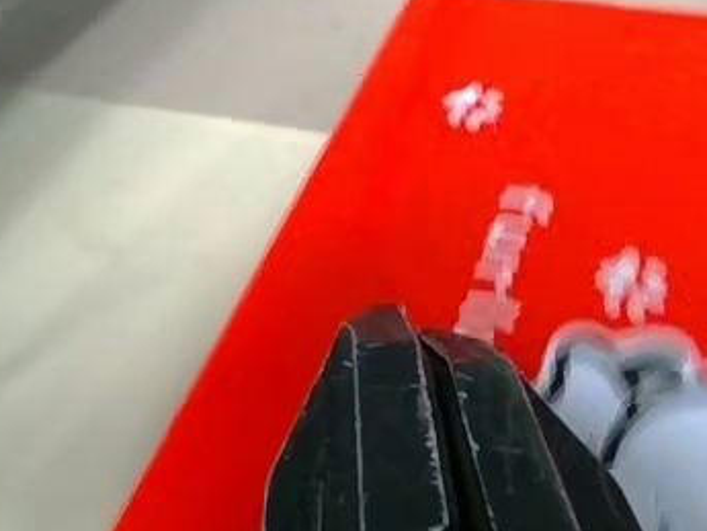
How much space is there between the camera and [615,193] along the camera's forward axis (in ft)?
0.447

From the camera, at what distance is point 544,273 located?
129mm

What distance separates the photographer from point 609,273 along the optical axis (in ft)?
0.416

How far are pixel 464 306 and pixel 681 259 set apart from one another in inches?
1.35

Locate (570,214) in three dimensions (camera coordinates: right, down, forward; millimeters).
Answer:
(36, -9, 136)

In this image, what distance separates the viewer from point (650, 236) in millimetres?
130

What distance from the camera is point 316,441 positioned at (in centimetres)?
6.9

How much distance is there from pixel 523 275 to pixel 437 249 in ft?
0.050

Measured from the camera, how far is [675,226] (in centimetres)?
13.0

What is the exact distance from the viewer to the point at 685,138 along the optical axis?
0.457 ft

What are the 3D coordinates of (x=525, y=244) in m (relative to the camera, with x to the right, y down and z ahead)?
(0.028, -0.003, 0.132)

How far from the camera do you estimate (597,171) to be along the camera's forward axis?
14.0 cm

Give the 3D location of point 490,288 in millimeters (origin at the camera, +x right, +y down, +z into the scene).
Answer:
(21, 3, 128)

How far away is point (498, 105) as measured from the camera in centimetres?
15.6
